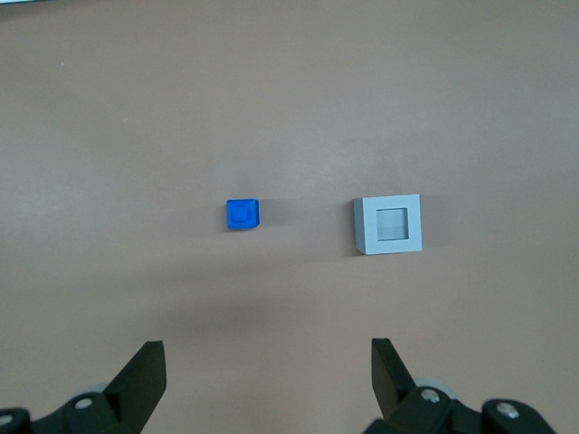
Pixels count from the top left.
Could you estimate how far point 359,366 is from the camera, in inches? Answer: 25.2
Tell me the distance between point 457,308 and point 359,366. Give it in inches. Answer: 8.2
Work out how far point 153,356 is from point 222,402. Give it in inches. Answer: 23.3
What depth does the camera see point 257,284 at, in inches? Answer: 24.8
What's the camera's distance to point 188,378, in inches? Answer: 25.0
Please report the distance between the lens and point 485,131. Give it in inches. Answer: 24.6
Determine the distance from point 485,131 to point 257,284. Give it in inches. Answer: 19.5
